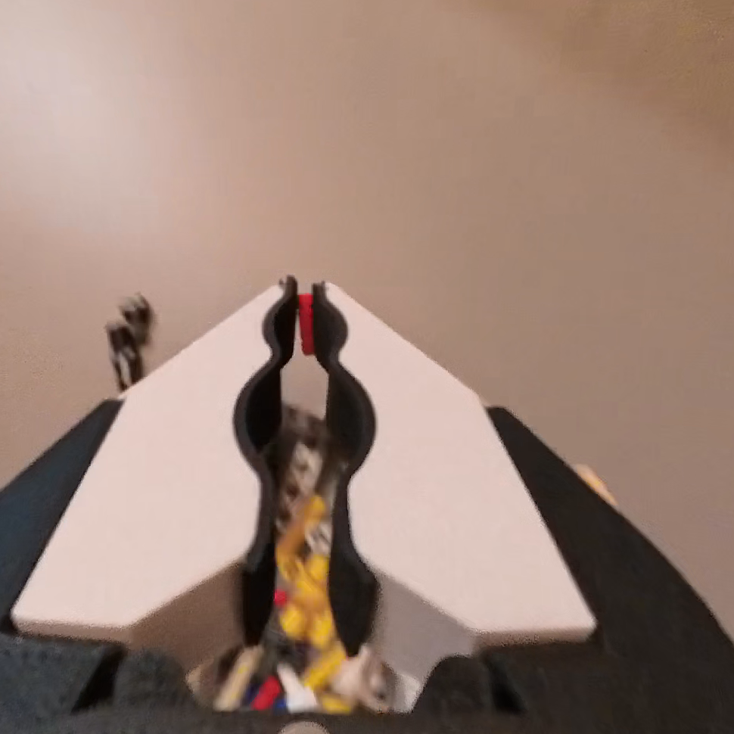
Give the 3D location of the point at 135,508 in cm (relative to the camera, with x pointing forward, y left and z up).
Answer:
(7.5, 3.0, -1.8)

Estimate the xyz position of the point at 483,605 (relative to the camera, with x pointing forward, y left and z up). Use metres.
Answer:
(0.069, -0.012, -0.026)

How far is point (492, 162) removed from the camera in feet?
0.758

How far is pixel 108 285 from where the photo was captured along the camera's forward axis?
8.20 inches

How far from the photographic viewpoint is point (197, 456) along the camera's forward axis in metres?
0.083

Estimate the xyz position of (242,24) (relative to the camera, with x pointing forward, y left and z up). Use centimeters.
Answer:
(23.5, 5.2, 13.8)

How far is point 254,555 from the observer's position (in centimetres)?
7.1

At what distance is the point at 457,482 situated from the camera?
8.3 cm

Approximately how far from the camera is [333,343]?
11.7cm

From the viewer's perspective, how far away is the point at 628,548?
7.7cm

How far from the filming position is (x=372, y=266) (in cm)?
21.9

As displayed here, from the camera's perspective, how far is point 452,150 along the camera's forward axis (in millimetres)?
231

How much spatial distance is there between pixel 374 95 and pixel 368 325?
154 millimetres
